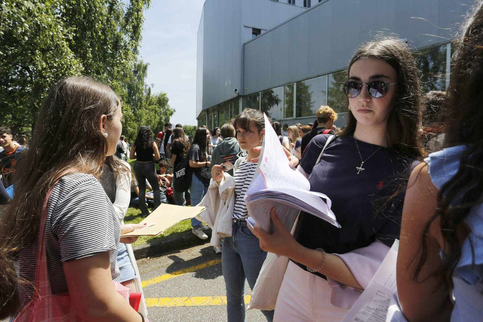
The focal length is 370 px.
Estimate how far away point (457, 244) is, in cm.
55.2
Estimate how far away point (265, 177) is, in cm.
82.2
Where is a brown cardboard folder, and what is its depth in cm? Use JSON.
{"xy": [165, 218], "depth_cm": 120.4}
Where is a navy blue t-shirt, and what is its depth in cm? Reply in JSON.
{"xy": [353, 195], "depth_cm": 97.2}
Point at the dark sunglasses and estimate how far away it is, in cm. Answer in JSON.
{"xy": [370, 86], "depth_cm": 102.2}
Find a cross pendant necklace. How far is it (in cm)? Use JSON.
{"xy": [360, 155], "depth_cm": 103.3}
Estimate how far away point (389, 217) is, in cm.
91.9
